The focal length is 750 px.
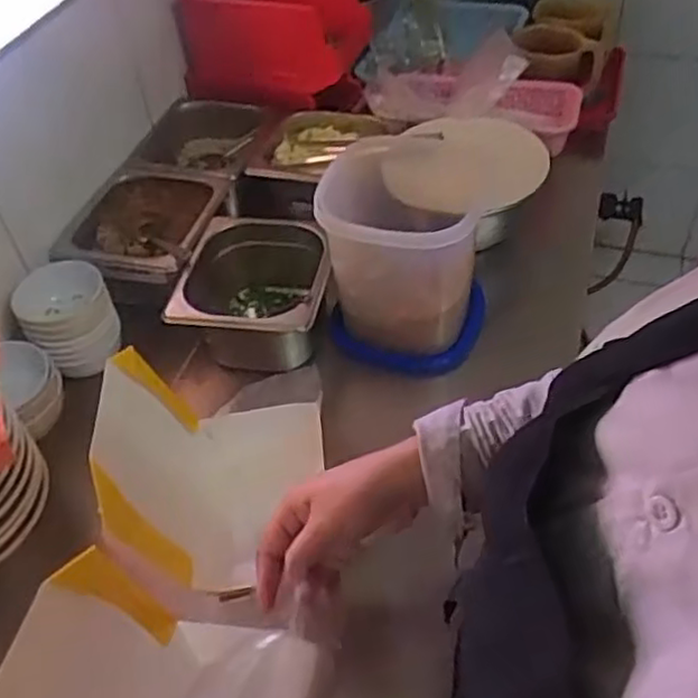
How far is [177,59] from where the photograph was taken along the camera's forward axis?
1.024 meters

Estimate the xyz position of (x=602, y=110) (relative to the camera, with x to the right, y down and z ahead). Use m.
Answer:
(0.370, -0.348, 1.076)

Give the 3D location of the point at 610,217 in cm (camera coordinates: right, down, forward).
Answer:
(62.0, -31.1, 175.4)

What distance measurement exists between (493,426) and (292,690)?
248 millimetres

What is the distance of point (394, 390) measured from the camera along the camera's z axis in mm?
957

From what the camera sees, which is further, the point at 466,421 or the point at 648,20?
the point at 648,20

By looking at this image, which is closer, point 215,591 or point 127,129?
point 215,591

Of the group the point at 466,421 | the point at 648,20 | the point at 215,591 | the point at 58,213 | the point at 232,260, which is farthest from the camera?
the point at 648,20

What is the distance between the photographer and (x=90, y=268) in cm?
81.8

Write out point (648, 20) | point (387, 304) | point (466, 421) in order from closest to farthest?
1. point (466, 421)
2. point (387, 304)
3. point (648, 20)

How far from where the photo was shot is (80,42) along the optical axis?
0.863 metres

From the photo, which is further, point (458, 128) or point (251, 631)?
point (458, 128)

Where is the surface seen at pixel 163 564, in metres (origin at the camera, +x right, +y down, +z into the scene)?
(-0.146, 0.169, 0.594)

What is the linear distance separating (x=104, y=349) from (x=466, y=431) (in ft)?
1.466

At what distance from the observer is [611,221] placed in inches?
69.34

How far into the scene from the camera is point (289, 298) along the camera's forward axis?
91.3 cm

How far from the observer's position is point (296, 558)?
53.5 cm

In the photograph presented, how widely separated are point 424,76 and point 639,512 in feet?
3.013

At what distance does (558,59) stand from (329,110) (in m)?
0.328

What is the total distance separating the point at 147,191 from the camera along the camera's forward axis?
0.916m

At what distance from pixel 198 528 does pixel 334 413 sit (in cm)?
32.4

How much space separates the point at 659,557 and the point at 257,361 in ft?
2.018

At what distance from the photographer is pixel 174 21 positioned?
0.973m
